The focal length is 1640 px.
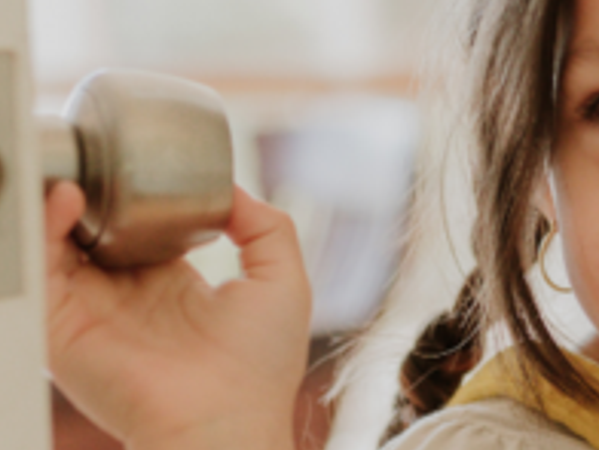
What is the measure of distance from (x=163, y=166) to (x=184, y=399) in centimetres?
11

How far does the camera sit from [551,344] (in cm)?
82

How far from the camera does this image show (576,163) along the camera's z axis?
2.56ft

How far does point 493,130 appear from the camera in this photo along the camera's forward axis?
0.82 metres

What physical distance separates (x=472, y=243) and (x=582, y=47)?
0.52 ft

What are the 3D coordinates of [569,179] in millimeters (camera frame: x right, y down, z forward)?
(131, -23, 790)

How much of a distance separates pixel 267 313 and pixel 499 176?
28 cm

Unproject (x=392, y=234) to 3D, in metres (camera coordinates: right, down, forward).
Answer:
(0.17, 0.02, 3.03)

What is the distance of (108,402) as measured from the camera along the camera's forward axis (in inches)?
20.7

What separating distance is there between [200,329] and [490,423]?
0.30 metres

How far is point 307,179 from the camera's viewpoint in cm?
317

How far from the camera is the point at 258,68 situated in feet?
14.0

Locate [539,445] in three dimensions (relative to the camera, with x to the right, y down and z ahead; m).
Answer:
(0.12, 0.11, 0.80)

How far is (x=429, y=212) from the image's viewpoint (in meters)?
1.01

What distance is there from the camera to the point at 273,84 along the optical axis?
4157 mm

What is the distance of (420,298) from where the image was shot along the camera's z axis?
1856 mm
